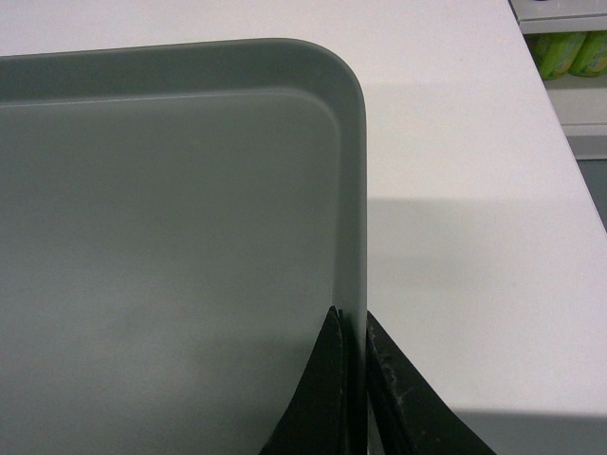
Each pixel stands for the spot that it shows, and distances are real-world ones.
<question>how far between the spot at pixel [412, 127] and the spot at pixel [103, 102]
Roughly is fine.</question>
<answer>Roughly 197 millimetres</answer>
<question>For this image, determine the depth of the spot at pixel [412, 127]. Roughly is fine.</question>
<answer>Roughly 273 millimetres</answer>
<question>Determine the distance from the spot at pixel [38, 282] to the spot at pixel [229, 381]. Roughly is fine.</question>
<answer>Roughly 72 millimetres</answer>
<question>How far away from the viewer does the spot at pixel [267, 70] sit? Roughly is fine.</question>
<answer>Roughly 140 millimetres</answer>
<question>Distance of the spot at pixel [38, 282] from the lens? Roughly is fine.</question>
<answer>Roughly 121 millimetres</answer>
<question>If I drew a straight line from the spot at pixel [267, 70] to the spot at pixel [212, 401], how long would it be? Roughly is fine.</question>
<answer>Roughly 113 millimetres</answer>
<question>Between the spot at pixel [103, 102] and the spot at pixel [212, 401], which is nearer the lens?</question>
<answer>The spot at pixel [212, 401]</answer>
